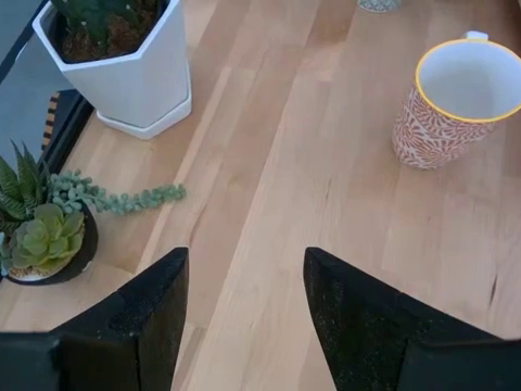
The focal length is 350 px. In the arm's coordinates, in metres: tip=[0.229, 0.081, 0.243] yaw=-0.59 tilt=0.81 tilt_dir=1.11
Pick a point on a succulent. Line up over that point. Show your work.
Succulent: at (26, 227)
Going straight down, the gripper lands at: (259, 332)
Gap right in the picture ≈ -0.198 m
Gap up in the picture ≈ 0.083 m
Picture right, in the arm's axes = (cos(yaw), sin(yaw)) = (cos(-0.59), sin(-0.59)) = (0.831, -0.556)
Picture up, in the arm's axes = (-sin(yaw), cos(yaw)) = (0.556, 0.831)
Move = gap right * picture right + gap up * picture up = -0.198 * (0.831, -0.556) + 0.083 * (0.556, 0.831) = (-0.118, 0.179) m
New position = tip + move = (0.229, 0.081) + (-0.118, 0.179) = (0.111, 0.260) m
Distance to move = sqrt((-0.118)^2 + 0.179^2) = 0.214 m
Lined up before moving (within 0.02 m)? 0.214 >= 0.02, so no
